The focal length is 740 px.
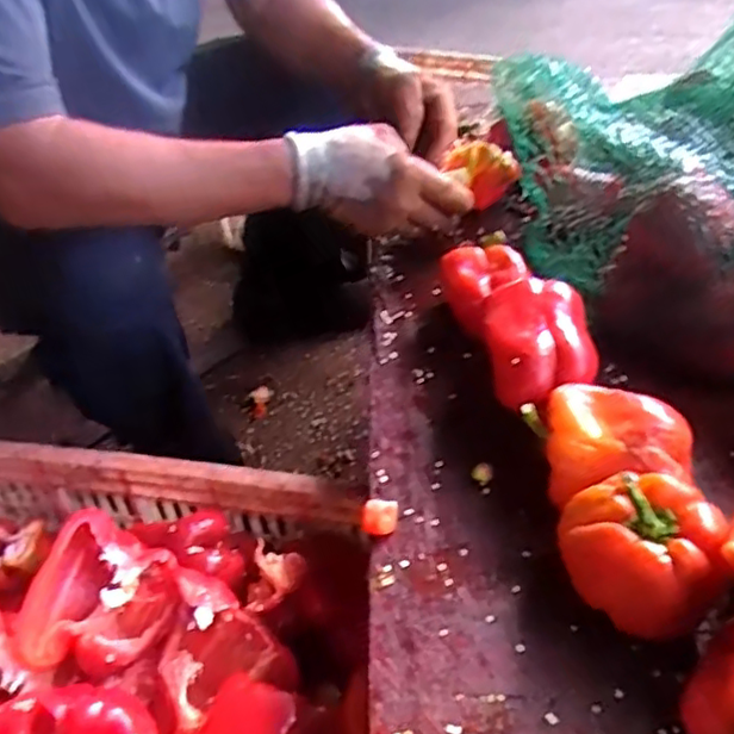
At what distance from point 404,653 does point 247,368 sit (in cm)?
79.4

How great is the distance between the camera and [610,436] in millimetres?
454

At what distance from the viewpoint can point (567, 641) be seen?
423 mm

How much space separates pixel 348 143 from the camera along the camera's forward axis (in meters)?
0.617

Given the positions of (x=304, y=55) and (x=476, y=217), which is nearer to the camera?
(x=476, y=217)

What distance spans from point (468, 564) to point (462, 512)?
0.136ft

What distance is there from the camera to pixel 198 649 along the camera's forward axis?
0.538 meters

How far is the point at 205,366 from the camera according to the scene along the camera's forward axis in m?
1.167

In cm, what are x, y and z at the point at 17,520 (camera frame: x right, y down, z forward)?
(-34.2, 15.0, 72.0)

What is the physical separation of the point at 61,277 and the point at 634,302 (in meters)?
0.462

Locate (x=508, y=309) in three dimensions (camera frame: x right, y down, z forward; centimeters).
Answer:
(10.1, -4.1, 53.5)

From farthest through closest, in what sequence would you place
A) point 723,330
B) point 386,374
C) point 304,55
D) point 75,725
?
point 304,55
point 386,374
point 723,330
point 75,725

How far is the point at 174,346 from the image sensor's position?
67.4cm

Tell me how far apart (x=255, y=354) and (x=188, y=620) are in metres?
0.693

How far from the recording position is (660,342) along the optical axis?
560 mm

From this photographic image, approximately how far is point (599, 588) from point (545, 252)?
30.3 centimetres

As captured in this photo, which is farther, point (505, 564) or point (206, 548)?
point (206, 548)

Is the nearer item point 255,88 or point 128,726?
point 128,726

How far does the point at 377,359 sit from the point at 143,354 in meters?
0.234

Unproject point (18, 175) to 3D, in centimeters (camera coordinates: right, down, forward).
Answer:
(-26.1, -14.3, 55.9)

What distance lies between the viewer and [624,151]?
0.600m

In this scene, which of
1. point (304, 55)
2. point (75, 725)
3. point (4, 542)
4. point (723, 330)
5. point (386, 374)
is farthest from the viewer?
point (304, 55)

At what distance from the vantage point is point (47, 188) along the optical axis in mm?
575
